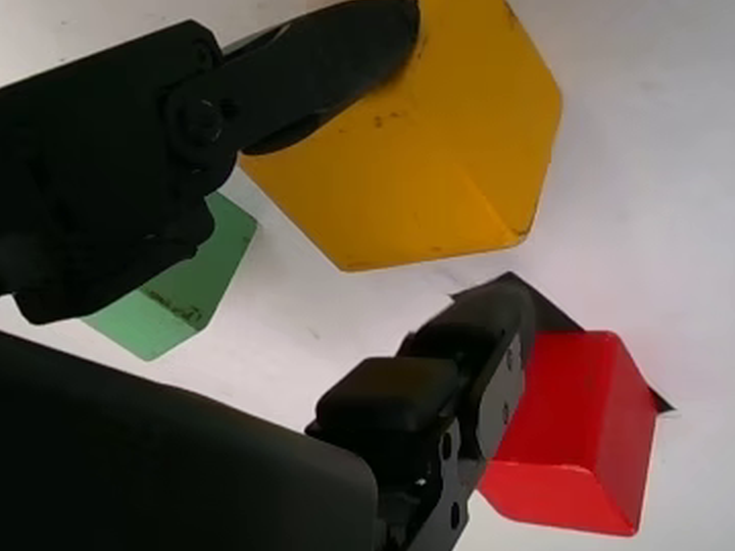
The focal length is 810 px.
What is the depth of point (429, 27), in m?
0.149
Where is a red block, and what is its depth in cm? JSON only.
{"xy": [574, 433], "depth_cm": 23.5}
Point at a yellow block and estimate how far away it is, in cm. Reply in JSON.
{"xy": [425, 149], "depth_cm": 14.6}
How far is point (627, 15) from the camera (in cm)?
16.7
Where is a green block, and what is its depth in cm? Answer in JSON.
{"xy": [172, 298], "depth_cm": 25.0}
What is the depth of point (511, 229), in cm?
15.6
